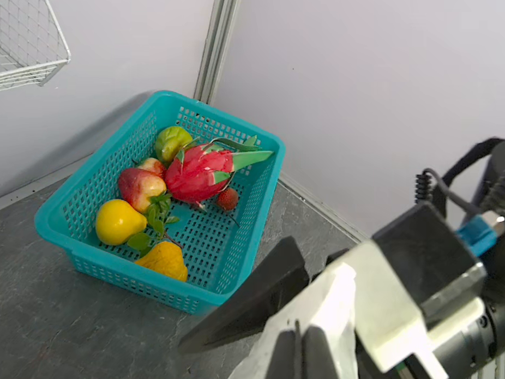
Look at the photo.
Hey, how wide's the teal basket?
About 26.2cm.
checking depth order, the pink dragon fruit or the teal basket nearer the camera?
The teal basket.
